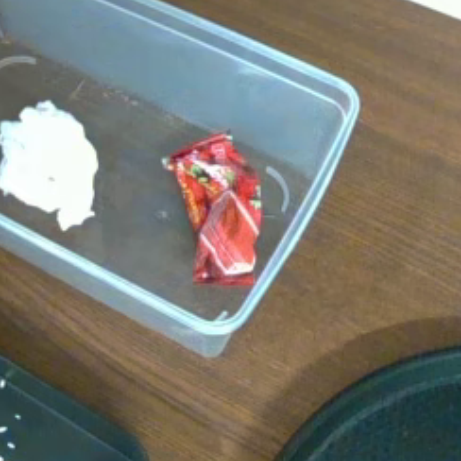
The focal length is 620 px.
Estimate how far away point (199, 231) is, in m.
0.43
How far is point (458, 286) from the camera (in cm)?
43.0
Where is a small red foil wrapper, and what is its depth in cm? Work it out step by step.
Location: (216, 174)
Endpoints: (204, 140), (241, 285)
Size in pixels = √((241 - 204)² + (285 - 140)²) = 150 px
Real size ≈ 10.9 cm
Depth = focal length × real size / size in pixels = 620 × 10.9 / 150 = 45.1 cm
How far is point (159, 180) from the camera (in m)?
0.46
